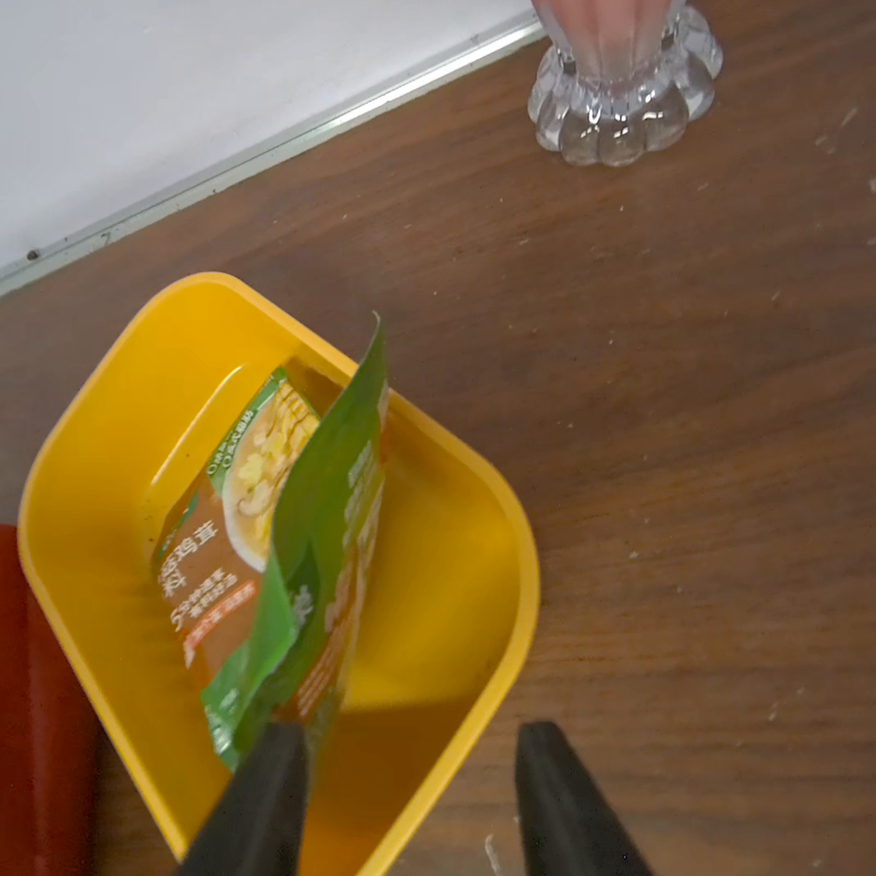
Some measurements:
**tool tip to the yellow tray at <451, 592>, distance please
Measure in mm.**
155

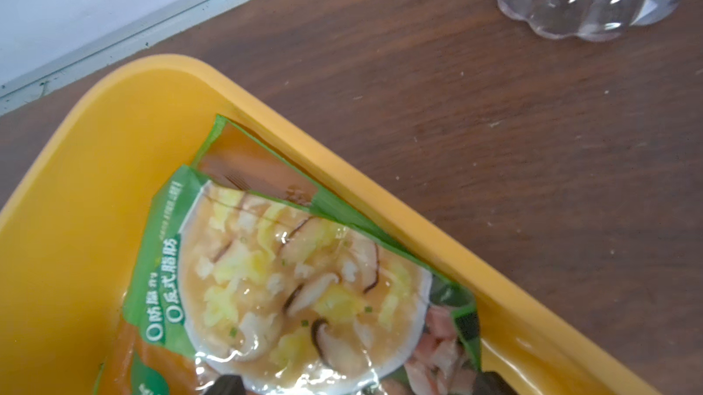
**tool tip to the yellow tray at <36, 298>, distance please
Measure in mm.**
138

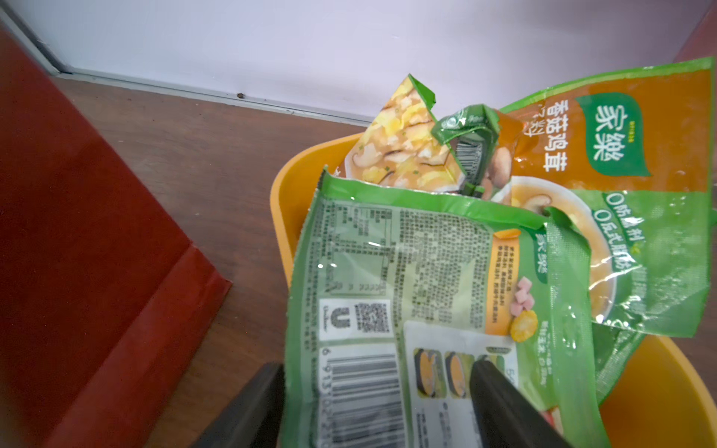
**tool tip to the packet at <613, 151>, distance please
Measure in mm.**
168

